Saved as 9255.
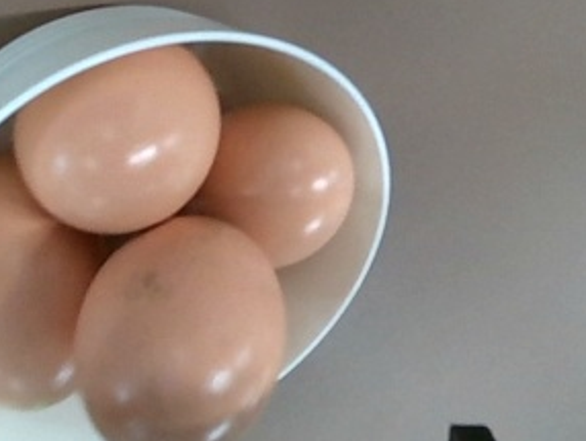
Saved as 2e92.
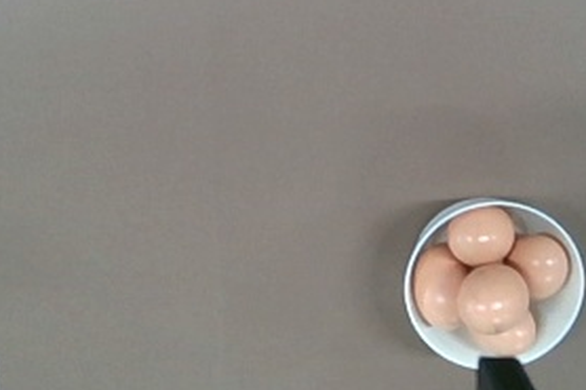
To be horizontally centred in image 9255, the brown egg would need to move right.
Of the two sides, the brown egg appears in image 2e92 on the right.
